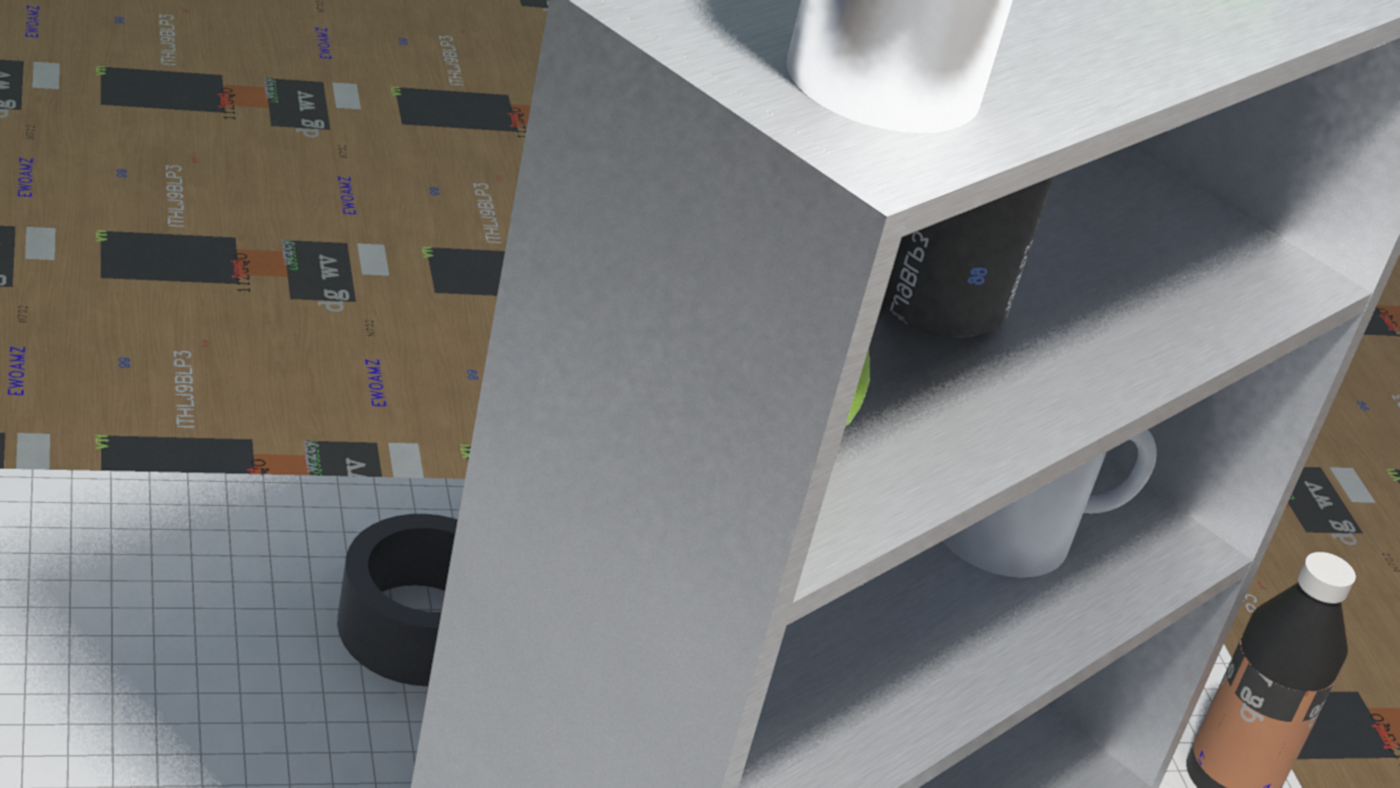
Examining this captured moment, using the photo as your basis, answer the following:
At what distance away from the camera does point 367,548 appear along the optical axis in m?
1.38

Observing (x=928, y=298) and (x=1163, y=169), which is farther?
(x=1163, y=169)

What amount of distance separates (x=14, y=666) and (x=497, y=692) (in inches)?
15.93

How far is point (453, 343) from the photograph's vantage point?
2.72 metres

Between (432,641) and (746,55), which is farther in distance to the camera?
(432,641)

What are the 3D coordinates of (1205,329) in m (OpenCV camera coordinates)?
(0.249, -0.032, 1.125)

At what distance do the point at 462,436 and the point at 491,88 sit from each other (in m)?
0.80

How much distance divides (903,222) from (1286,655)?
657 millimetres

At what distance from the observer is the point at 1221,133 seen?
1223 mm

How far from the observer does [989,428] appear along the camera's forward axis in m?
1.02

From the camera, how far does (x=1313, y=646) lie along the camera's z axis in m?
1.35

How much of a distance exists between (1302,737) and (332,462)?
135.3 centimetres

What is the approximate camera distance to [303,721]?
1.32m

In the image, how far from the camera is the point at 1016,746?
1.41m

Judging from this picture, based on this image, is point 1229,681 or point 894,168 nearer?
point 894,168

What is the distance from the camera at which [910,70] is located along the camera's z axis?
819 millimetres

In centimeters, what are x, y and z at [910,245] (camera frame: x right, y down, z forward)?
(9.7, -6.8, 105.1)
